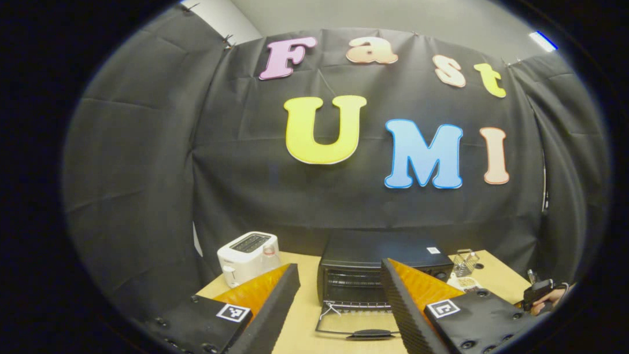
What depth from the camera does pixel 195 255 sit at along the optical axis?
30.60 inches

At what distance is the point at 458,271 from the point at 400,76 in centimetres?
96.9

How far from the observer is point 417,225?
67.4 cm

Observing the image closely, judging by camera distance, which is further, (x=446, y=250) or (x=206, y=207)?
(x=206, y=207)

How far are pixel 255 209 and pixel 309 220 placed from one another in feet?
0.871

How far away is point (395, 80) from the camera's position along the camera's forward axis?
0.677m

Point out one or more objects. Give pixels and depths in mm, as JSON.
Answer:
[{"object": "white toaster", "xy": [248, 255], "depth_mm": 484}, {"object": "electric oven", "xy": [372, 247], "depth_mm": 473}]

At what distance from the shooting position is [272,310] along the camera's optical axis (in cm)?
7.4

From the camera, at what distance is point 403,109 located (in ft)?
2.236

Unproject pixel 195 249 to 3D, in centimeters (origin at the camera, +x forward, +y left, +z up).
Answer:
(82.8, 69.9, -45.5)

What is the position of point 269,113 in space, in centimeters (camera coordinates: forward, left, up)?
(80.6, 21.9, 34.0)

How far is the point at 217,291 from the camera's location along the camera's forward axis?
45.0cm

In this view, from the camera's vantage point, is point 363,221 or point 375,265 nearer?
point 375,265

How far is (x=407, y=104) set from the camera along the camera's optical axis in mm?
675

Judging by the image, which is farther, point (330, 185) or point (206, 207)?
point (206, 207)

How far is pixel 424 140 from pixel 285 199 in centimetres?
66.2

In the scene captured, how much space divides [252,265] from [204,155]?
2.309 ft

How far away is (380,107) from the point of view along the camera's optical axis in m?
0.704
